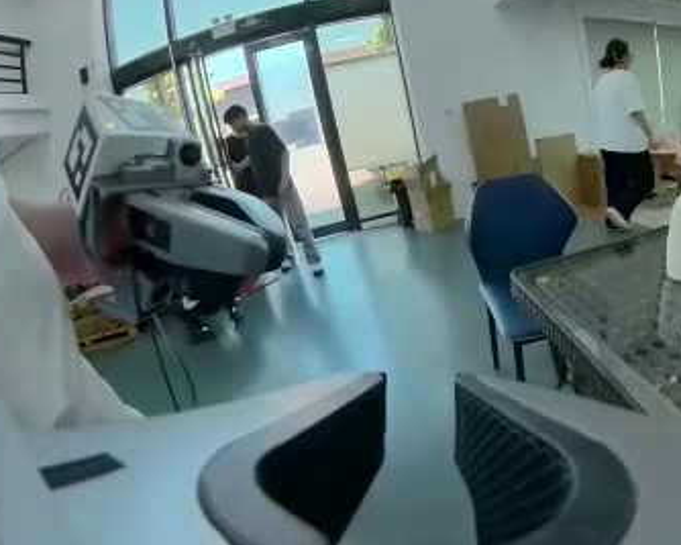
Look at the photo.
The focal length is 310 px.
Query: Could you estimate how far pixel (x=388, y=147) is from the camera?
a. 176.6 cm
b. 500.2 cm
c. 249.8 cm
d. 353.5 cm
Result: d
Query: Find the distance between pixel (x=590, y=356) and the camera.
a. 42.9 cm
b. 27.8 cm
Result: a
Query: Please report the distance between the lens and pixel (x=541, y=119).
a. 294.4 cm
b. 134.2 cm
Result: a
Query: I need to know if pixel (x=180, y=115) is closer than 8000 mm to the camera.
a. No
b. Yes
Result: b
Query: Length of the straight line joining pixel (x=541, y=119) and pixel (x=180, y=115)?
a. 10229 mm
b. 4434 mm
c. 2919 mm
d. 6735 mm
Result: b
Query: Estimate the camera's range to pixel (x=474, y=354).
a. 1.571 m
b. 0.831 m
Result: a
